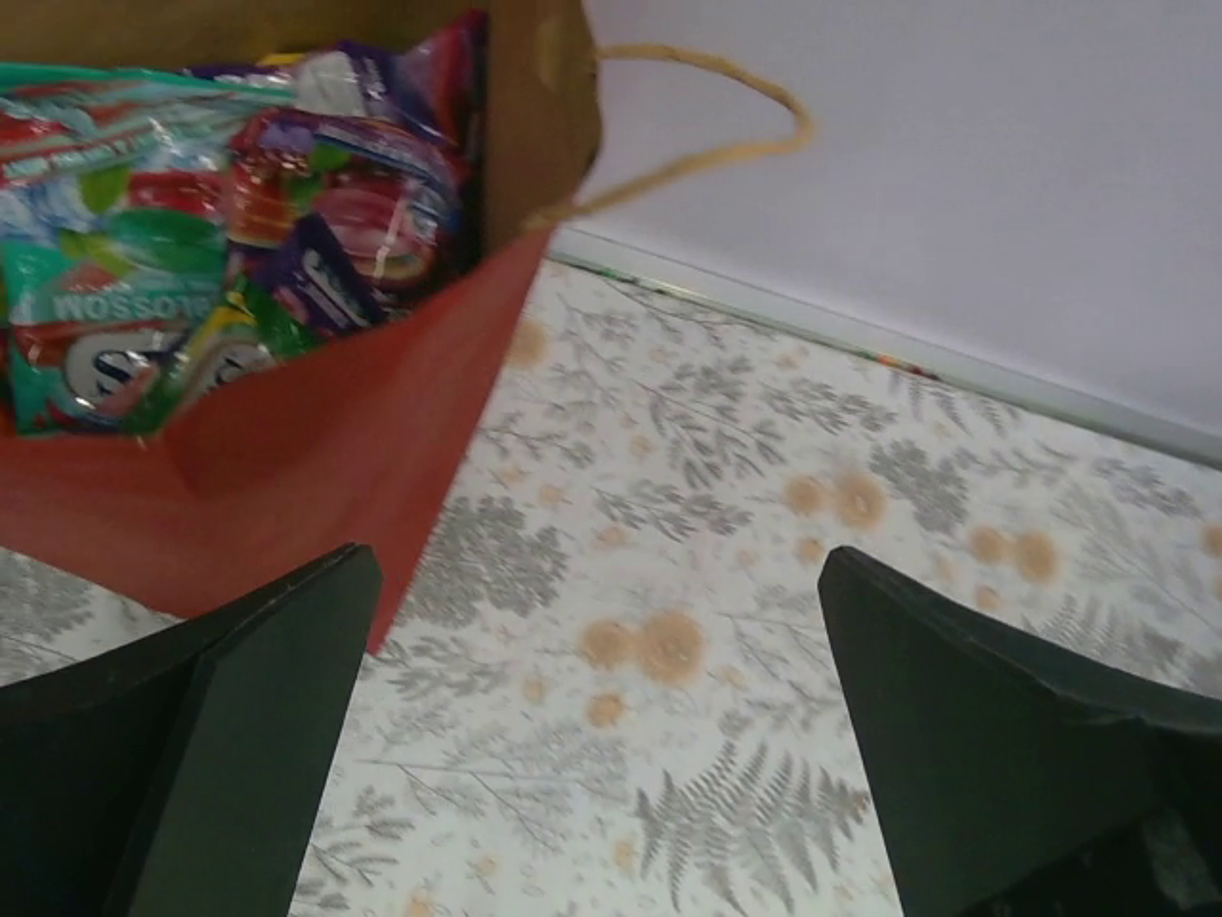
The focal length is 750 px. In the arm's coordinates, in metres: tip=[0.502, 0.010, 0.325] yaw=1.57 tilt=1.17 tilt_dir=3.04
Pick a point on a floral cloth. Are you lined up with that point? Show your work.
Floral cloth: at (600, 721)
Going straight down, the gripper lands at: (475, 641)
Offset right in the picture ≈ 0.076 m
Offset up in the picture ≈ -0.045 m
Picture right, in the arm's axes = (cos(yaw), sin(yaw)) = (cos(1.57), sin(1.57)) = (0.001, 1.000)
Picture up, in the arm's axes = (-sin(yaw), cos(yaw)) = (-1.000, 0.001)
Move = offset right · picture right + offset up · picture up = 0.076 · (0.001, 1.000) + (-0.045) · (-1.000, 0.001) = (0.045, 0.076) m
Goal = tip + move = (0.502, 0.010) + (0.045, 0.076) = (0.547, 0.086) m
Length of the move = √(0.045² + 0.076²) = 0.088 m
Lined up (within 0.02 m)? 0.088 ≥ 0.02, so no
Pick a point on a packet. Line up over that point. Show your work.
Packet: at (249, 335)
Going straight down, the gripper lands at: (475, 641)
Offset right in the picture ≈ -0.110 m
Offset up in the picture ≈ 0.113 m
Picture right, in the arm's axes = (cos(yaw), sin(yaw)) = (cos(1.57), sin(1.57)) = (0.001, 1.000)
Picture up, in the arm's axes = (-sin(yaw), cos(yaw)) = (-1.000, 0.001)
Move = offset right · picture right + offset up · picture up = -0.110 · (0.001, 1.000) + 0.113 · (-1.000, 0.001) = (-0.113, -0.110) m
Goal = tip + move = (0.502, 0.010) + (-0.113, -0.110) = (0.389, -0.100) m
Length of the move = √((-0.113)² + (-0.110)²) = 0.158 m
Lined up to begin with (within 0.02 m)? 0.158 ≥ 0.02, so no
